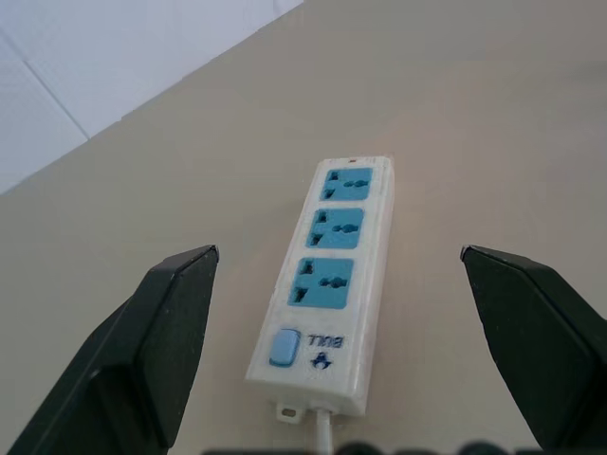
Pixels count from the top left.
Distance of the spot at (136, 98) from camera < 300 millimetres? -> Nope
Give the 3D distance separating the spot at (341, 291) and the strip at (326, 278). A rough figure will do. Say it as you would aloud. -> Thirteen millimetres
